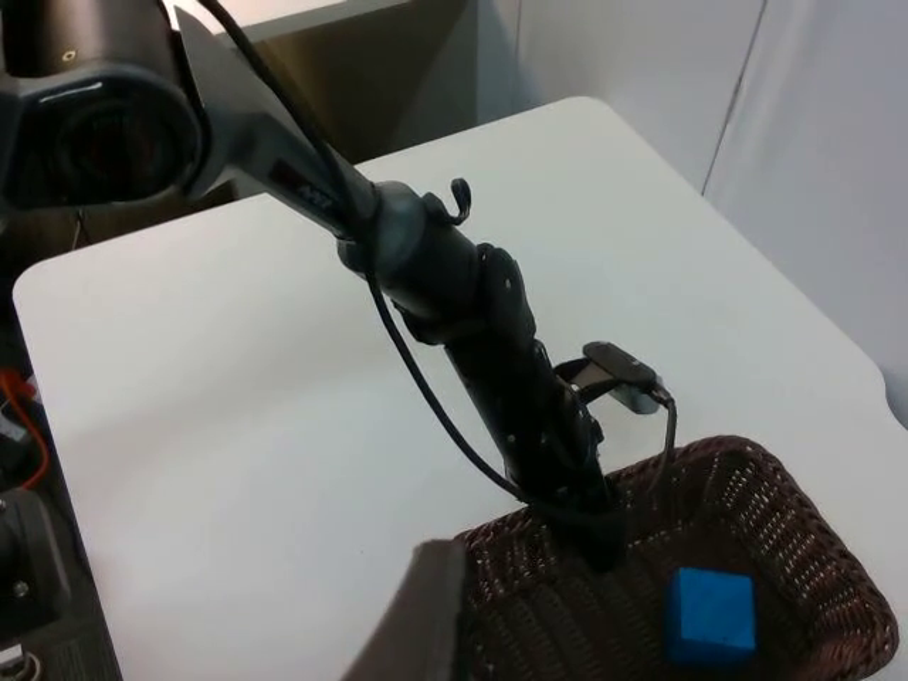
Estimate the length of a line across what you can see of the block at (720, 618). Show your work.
Real span ≈ 6.0 cm
Edge pixels: (665, 614), (754, 622)
Apparent span = √((754 − 665)² + (622 − 614)²) = 89 px
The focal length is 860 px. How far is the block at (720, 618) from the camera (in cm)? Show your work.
Depth = focal length × real span ÷ apparent span = 860 × 6.0 ÷ 89 = 58.0 cm
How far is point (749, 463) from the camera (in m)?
0.678
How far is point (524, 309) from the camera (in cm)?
52.3
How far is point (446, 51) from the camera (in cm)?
138.6
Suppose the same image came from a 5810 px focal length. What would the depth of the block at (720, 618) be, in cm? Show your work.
Depth = focal length × real span ÷ apparent span = 5810 × 6.0 ÷ 89 = 391.7 cm
